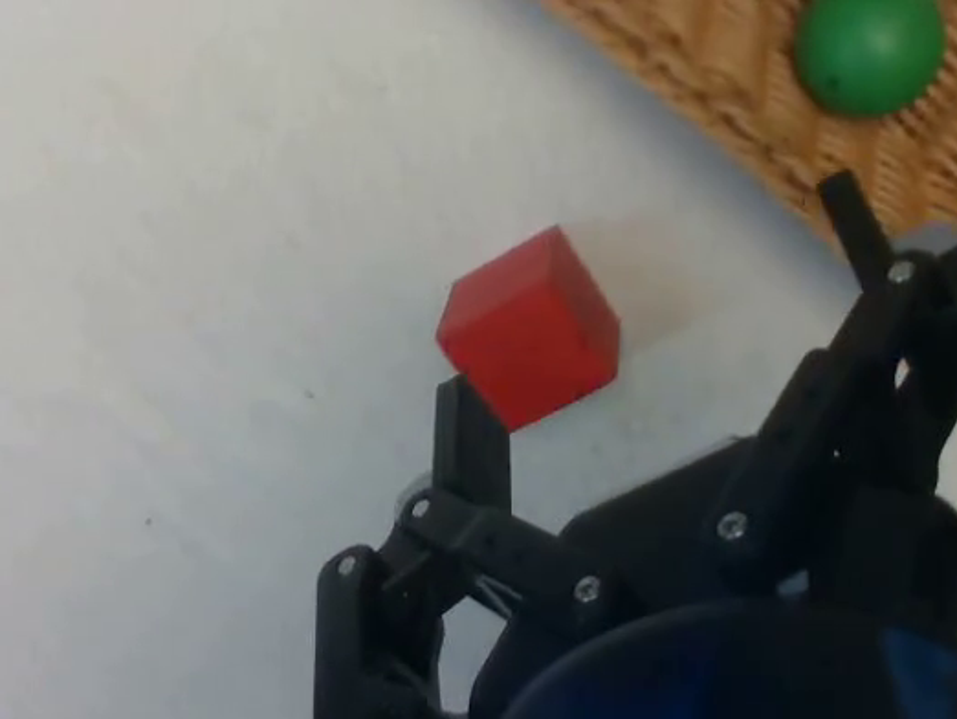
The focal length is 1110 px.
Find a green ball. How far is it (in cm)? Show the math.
Location: (868, 50)
Opposite edges: (794, 59), (943, 59)
Apparent size = 943 - 794 = 149 px
Real size ≈ 4.4 cm
Distance = focal length * real size / apparent size = 1110 * 4.4 / 149 = 32.8 cm
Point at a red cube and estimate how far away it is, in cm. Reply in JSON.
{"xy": [527, 325], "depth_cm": 39.2}
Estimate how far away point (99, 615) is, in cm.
56.2
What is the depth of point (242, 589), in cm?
54.2
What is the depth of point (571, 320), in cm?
39.2
